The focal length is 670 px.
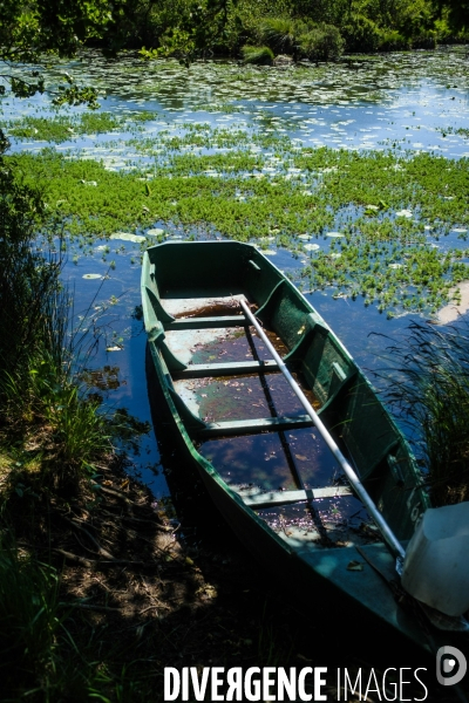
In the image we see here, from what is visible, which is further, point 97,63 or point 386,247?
point 97,63

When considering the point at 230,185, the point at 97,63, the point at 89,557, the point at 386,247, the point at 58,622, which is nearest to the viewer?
the point at 58,622

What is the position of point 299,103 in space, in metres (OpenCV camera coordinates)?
(1.87, -7.11, 19.12)

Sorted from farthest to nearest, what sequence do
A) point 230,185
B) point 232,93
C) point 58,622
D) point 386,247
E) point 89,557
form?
1. point 232,93
2. point 230,185
3. point 386,247
4. point 89,557
5. point 58,622

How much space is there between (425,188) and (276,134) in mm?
4967

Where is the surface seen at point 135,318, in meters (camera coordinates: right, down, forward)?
(-1.06, -0.36, 7.13)

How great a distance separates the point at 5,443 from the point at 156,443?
126 centimetres

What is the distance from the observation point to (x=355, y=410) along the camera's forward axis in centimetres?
461

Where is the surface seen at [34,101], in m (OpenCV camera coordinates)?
(-5.58, -6.99, 18.62)

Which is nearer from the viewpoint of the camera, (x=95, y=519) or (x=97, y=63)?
(x=95, y=519)

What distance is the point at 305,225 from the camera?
9281 mm

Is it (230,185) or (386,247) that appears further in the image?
(230,185)

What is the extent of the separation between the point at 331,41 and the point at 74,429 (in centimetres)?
2907

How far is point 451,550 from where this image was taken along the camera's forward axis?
269 centimetres

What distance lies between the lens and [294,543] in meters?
3.89

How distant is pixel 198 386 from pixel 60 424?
150 cm

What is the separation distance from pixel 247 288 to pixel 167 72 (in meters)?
20.5

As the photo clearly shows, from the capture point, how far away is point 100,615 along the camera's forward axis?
10.7ft

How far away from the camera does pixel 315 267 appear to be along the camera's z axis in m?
8.15

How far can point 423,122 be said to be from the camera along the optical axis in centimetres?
1669

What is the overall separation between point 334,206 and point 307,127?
6542 millimetres

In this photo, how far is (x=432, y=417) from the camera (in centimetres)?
414

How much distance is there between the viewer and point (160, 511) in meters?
4.45
